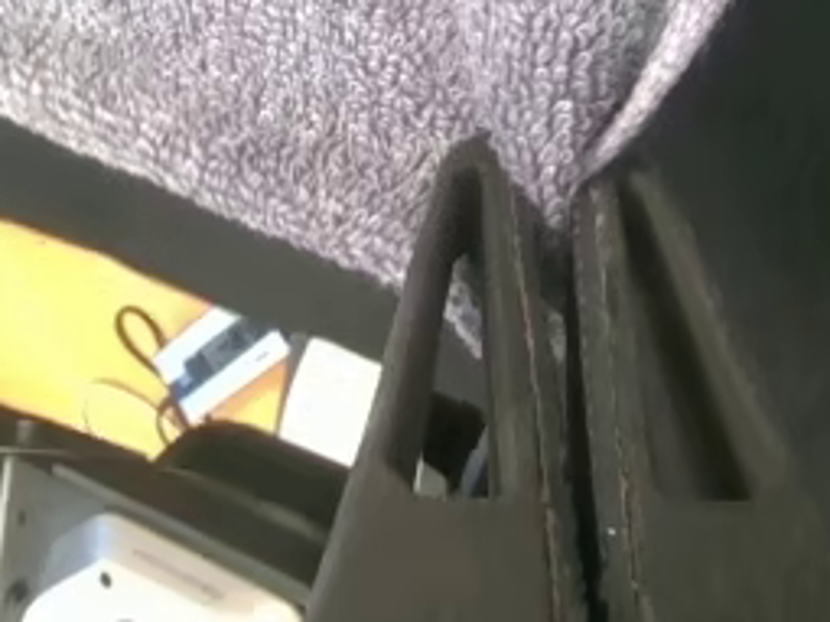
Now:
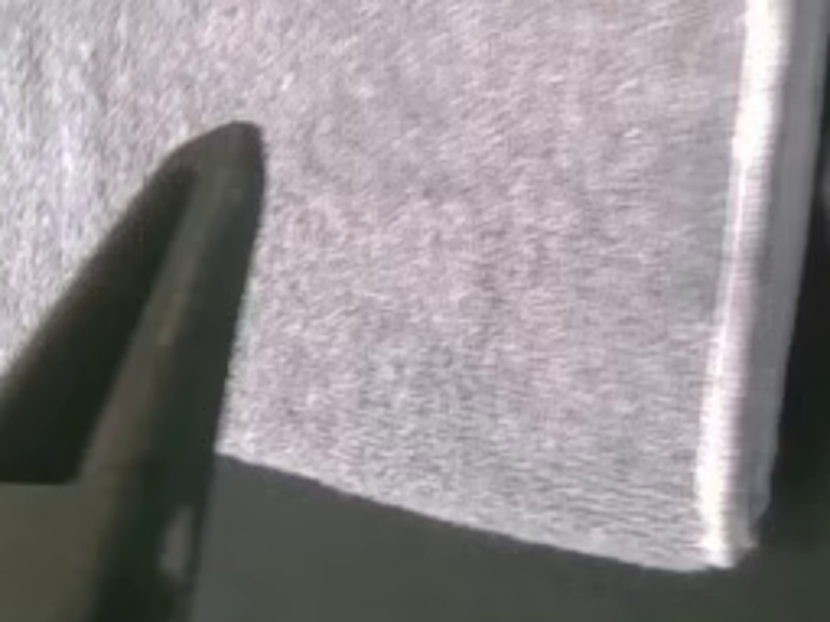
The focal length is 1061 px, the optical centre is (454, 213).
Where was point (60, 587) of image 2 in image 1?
on the gripper
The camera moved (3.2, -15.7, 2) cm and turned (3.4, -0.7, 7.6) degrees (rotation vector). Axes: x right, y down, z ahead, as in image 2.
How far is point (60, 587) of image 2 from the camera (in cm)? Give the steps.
Same point in image 1: it moves with the camera, so can't triangulate
Depth by eye ≈ 6.7 cm
